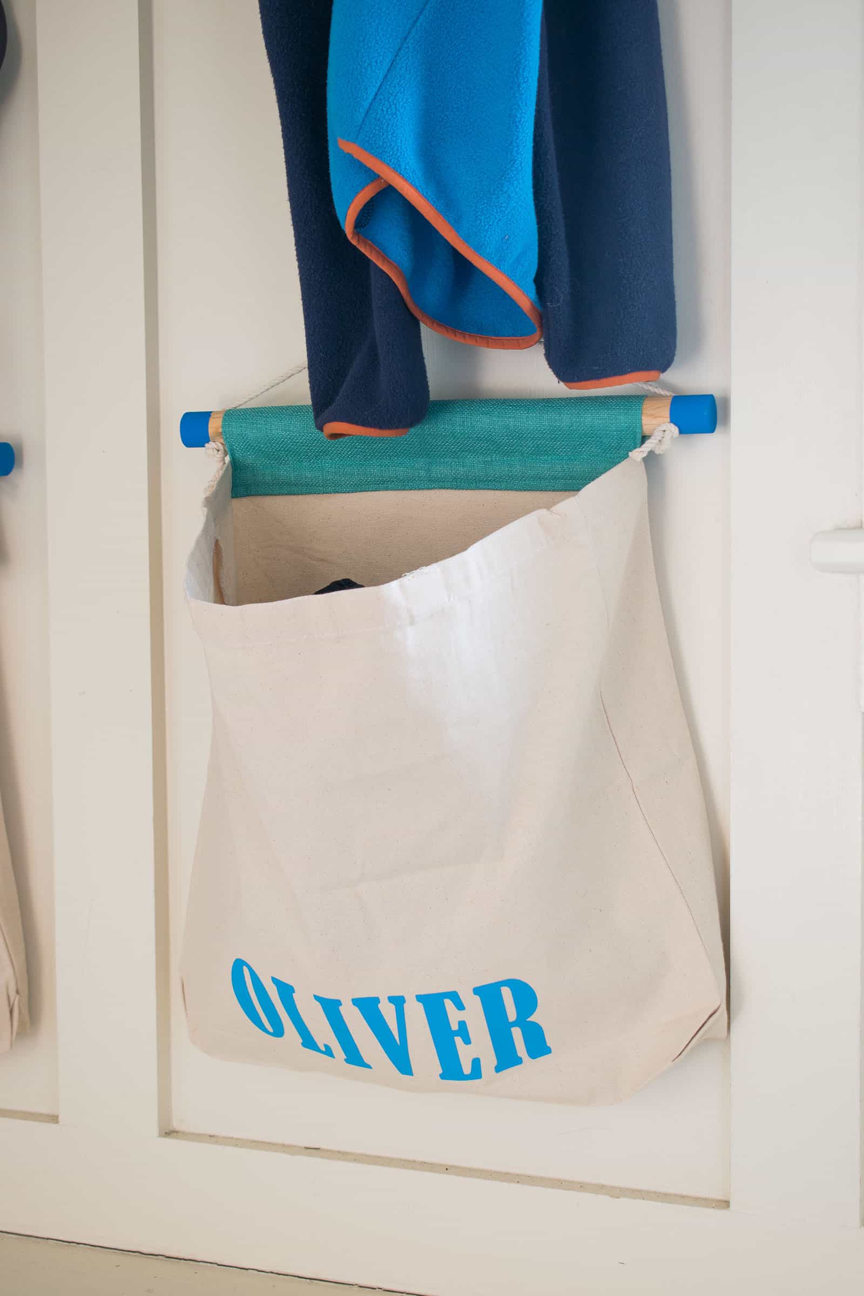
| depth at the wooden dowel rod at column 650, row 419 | 960 millimeters |
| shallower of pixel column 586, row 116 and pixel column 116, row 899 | pixel column 586, row 116 |
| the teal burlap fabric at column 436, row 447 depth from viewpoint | 999 millimeters |
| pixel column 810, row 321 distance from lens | 955 millimeters |
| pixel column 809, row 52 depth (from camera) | 940 millimeters |
